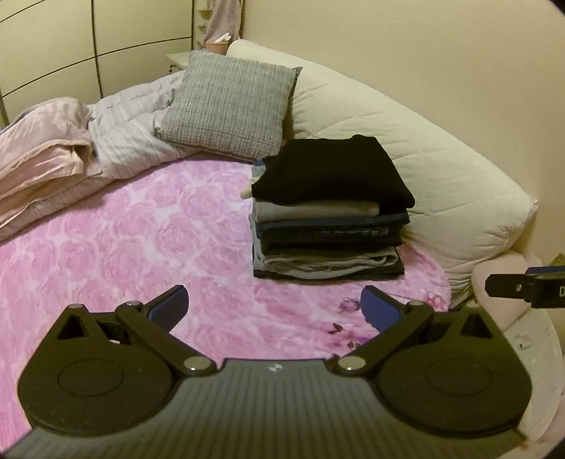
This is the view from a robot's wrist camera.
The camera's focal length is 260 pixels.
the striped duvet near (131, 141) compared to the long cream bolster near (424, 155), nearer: The long cream bolster.
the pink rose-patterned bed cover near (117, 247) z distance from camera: 0.597 m.
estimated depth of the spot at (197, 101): 0.769 m.
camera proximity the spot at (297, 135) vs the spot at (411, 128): The spot at (411, 128).
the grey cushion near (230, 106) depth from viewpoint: 0.786 m.
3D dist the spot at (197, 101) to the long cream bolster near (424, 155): 0.702 m.
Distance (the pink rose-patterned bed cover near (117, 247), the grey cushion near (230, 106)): 0.551 m.
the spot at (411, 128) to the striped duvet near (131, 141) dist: 0.847 m.
